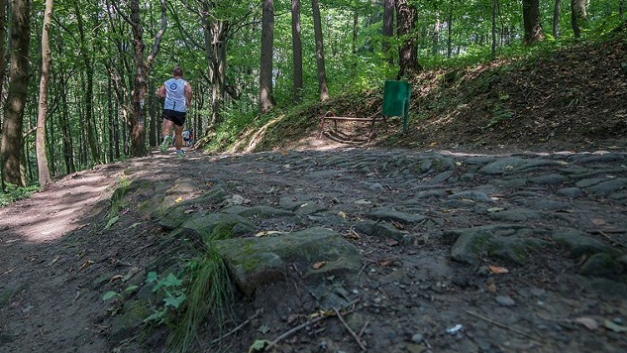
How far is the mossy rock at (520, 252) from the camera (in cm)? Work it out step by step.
Endpoints: (489, 241), (545, 247)
Actual size ≈ 30.7 cm
Size in pixels = √((545 − 489)² + (247 − 241)²) = 56 px
Focal length ≈ 370 px
Distance = focal length × actual size / size in pixels = 370 × 30.7 / 56 = 202.8 cm
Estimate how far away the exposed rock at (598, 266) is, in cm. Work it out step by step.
Endpoints: (580, 265), (621, 269)
Actual size ≈ 19.0 cm
Size in pixels = √((621 − 580)² + (269 − 265)²) = 41 px
Distance = focal length × actual size / size in pixels = 370 × 19.0 / 41 = 171.5 cm
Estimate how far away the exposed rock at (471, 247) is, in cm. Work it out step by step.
Endpoints: (479, 228), (467, 264)
Actual size ≈ 22.0 cm
Size in pixels = √((479 − 467)² + (264 − 228)²) = 38 px
Distance = focal length × actual size / size in pixels = 370 × 22.0 / 38 = 214.2 cm
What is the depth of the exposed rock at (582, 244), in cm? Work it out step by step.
Endpoints: (554, 234), (611, 251)
Actual size ≈ 30.0 cm
Size in pixels = √((611 − 554)² + (251 − 234)²) = 59 px
Distance = focal length × actual size / size in pixels = 370 × 30.0 / 59 = 188.1 cm
